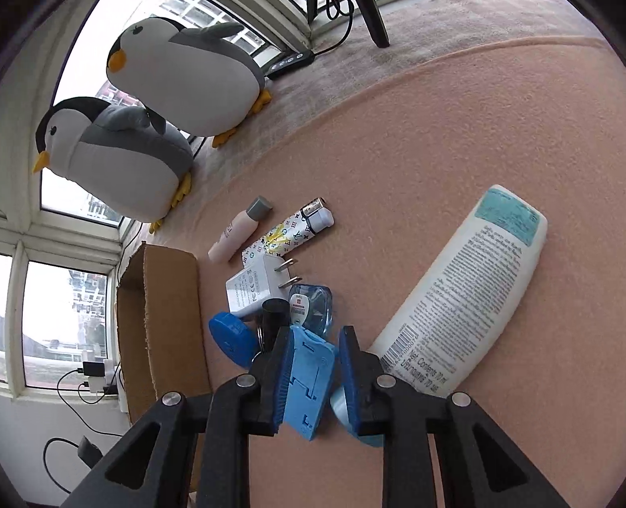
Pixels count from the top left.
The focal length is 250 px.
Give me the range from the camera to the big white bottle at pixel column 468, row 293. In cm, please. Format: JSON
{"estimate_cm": 8.3}
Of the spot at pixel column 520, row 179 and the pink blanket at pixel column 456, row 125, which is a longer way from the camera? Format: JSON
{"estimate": "pink blanket at pixel column 456, row 125"}
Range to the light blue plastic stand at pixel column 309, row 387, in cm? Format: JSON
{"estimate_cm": 12.9}
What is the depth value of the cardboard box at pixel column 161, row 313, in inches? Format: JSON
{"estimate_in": 7.6}
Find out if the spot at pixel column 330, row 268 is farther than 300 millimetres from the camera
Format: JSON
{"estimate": false}
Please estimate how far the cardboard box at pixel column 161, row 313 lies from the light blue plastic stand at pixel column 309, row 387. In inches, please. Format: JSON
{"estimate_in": 6.0}
